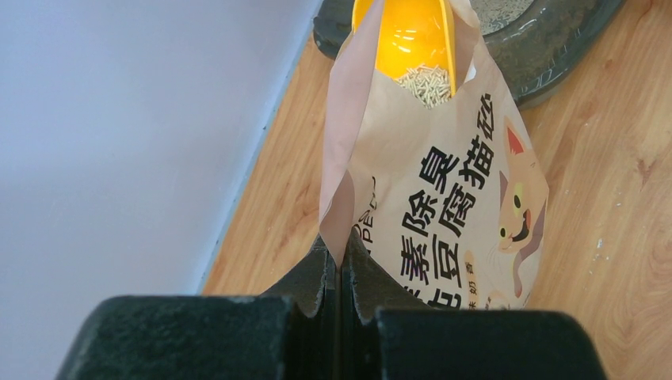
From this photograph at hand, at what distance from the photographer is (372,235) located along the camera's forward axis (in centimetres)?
15.2

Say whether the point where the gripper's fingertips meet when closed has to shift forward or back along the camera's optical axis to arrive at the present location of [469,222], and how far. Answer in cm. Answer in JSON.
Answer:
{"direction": "forward", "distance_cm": 6.1}

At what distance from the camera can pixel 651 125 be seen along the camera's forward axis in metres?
0.302

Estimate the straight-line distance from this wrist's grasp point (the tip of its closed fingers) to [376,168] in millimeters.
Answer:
33

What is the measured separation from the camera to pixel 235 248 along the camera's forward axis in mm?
580

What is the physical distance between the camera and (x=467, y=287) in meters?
0.207

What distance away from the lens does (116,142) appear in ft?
1.542

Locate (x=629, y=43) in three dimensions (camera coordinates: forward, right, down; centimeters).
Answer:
(32.6, 27.6, -14.5)

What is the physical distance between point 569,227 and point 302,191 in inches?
13.53

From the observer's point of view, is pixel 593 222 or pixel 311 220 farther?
pixel 311 220

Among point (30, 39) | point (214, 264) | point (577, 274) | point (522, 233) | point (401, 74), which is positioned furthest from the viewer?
point (214, 264)

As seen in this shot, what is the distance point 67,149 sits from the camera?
433 millimetres

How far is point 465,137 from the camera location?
0.199 metres

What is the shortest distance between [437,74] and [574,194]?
0.730 feet

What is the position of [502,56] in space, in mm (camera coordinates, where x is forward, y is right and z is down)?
(286, 135, -115)

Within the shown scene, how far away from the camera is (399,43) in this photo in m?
0.203

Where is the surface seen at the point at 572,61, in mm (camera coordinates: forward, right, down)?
(287, 196, -112)

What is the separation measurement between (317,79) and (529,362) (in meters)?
0.571

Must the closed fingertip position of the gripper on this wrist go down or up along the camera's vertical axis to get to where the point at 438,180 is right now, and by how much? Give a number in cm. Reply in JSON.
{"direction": "up", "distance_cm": 2.4}

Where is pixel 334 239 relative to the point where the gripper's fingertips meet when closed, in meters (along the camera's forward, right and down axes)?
(-0.038, -0.001, -0.002)

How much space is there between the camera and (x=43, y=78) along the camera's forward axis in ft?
1.301

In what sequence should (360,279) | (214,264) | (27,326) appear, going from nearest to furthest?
(360,279) < (27,326) < (214,264)

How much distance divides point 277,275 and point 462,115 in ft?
1.292

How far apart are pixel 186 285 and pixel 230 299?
665 millimetres

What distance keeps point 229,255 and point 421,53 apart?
1.614 ft

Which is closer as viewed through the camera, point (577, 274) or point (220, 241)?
point (577, 274)
